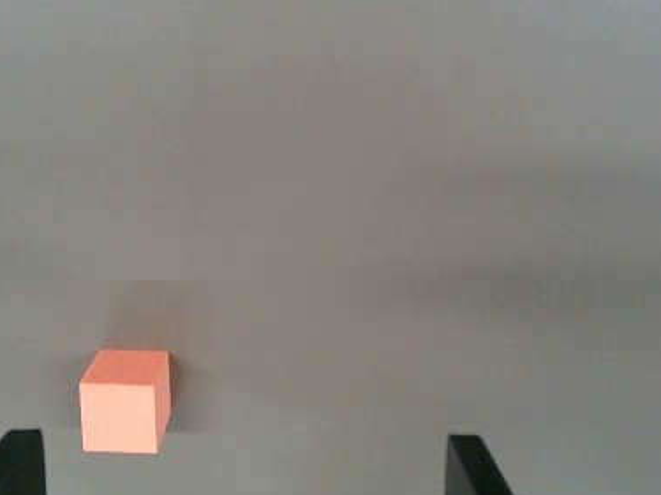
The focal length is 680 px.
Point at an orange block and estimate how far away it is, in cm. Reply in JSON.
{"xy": [126, 384], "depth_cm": 54.0}
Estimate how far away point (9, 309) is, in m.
0.58
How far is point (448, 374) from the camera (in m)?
0.60
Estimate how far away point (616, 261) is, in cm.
56.7
